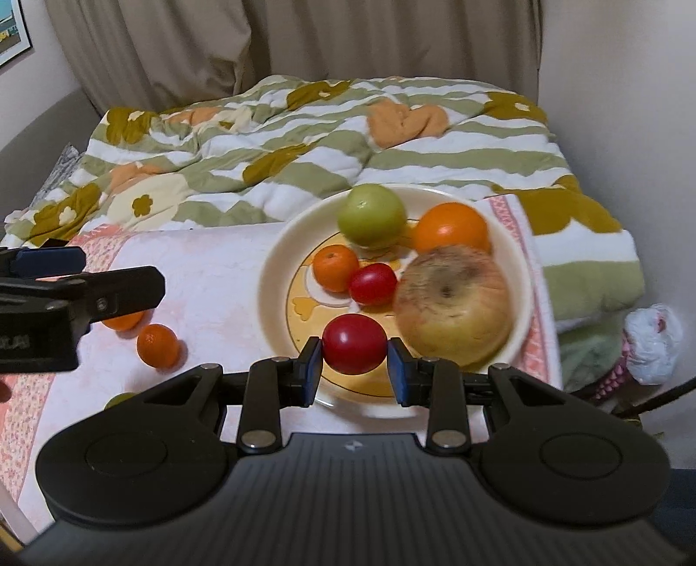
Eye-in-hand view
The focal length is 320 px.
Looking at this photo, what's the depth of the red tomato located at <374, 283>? 22.2 cm
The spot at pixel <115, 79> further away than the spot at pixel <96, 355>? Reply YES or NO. YES
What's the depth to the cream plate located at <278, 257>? 25.7 cm
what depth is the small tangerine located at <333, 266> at 23.7 cm
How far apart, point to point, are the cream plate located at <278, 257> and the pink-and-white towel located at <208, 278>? 8.8 cm
